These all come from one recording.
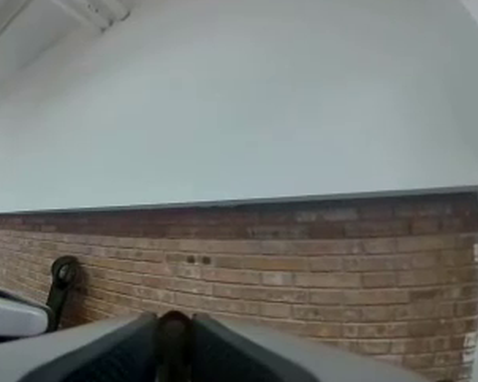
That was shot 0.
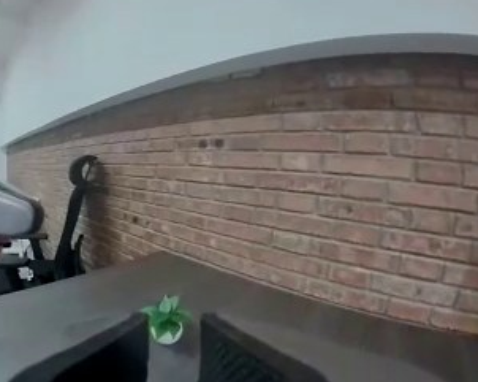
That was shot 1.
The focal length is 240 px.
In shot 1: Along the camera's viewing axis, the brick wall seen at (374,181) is 0.614 meters out.
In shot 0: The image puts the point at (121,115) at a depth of 1.112 meters.
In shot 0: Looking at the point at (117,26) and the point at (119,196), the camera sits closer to the point at (119,196).
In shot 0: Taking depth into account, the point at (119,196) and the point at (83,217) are 0.461 meters apart.
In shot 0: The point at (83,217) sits 1.213 meters from the camera.
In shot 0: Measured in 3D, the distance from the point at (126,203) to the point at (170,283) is 0.408 meters.
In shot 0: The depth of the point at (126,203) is 0.971 meters.
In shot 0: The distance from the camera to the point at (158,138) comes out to 1.000 meters.
